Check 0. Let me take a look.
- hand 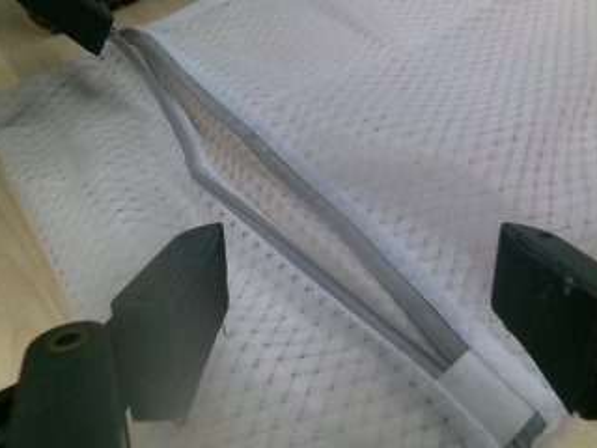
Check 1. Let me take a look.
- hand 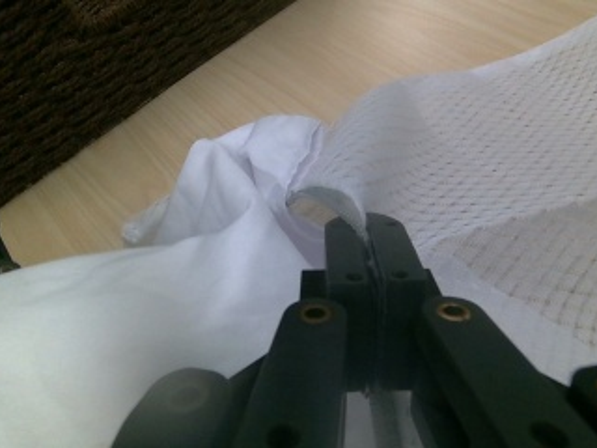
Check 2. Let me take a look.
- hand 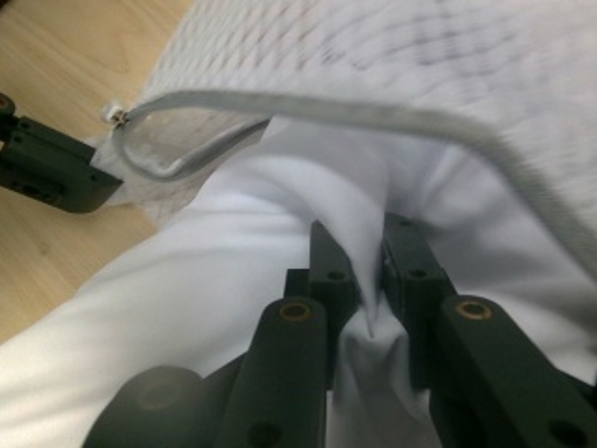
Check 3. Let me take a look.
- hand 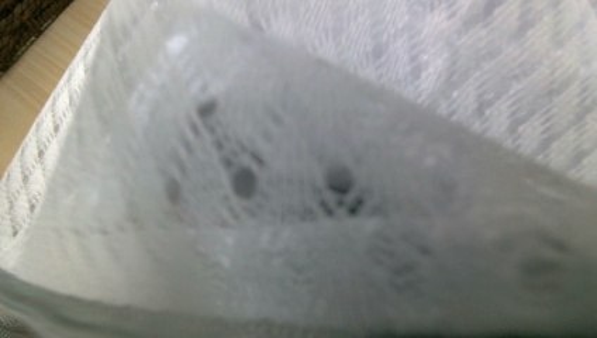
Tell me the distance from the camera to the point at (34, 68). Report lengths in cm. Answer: About 17.4 cm.
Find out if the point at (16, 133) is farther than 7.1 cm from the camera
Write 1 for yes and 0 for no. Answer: 1
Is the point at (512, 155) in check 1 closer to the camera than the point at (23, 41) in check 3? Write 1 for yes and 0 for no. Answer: 0
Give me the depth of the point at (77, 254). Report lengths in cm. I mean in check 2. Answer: About 18.9 cm.
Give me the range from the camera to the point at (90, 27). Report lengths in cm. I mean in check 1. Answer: About 26.7 cm.
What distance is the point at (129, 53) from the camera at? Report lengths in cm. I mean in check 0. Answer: About 23.7 cm.
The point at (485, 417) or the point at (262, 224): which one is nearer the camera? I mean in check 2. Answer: The point at (485, 417).
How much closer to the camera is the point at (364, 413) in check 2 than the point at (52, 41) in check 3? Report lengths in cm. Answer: 9.6 cm.
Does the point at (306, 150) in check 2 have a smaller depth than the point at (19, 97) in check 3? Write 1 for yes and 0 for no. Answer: 1
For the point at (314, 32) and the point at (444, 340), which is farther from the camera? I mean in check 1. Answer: The point at (314, 32).
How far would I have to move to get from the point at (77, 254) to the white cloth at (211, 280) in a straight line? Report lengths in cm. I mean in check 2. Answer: About 10.1 cm.
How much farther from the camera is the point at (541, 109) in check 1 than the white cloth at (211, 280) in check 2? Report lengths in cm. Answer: 12.8 cm.
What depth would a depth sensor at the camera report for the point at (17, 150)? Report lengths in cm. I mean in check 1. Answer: About 28.3 cm.
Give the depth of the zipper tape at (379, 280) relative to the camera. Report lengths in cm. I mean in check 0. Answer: About 14.6 cm.
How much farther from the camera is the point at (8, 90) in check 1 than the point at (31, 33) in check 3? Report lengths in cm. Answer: 8.6 cm.
